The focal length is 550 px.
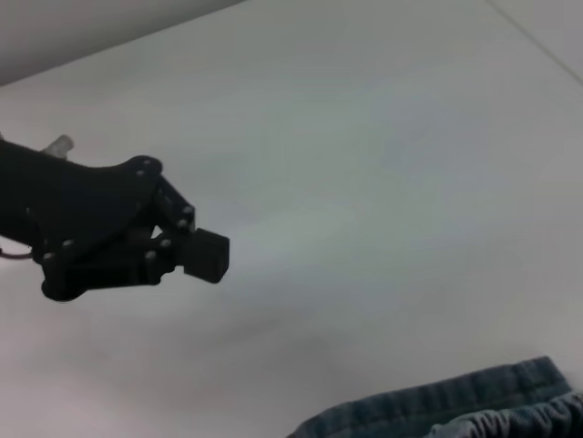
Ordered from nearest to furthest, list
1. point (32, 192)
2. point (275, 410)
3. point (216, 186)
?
1. point (32, 192)
2. point (275, 410)
3. point (216, 186)

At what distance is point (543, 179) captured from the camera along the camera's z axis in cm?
40.1

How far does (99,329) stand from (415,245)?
227 mm

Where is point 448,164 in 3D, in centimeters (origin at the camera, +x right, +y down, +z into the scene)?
(11.6, -4.3, 42.5)

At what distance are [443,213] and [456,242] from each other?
0.026m

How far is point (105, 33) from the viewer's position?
0.627 meters

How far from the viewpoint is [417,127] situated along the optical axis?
455mm

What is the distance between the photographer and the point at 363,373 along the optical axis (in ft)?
1.103

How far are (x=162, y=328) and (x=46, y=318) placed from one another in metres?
0.091

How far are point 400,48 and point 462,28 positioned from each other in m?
0.061

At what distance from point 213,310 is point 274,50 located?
28.9cm

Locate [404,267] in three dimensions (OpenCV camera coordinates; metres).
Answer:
(0.072, 0.032, 0.376)

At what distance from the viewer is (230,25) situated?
590 mm

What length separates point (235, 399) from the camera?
1.112 feet

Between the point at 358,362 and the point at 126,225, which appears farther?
the point at 358,362

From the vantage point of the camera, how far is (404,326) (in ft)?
1.148

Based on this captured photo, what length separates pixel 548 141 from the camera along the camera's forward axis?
0.421 m

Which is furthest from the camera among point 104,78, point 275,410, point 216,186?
point 104,78

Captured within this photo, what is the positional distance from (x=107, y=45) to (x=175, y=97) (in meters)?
0.147

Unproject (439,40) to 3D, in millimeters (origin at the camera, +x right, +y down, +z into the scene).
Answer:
(132, -167, 518)

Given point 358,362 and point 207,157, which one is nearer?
point 358,362

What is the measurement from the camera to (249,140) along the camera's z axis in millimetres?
479
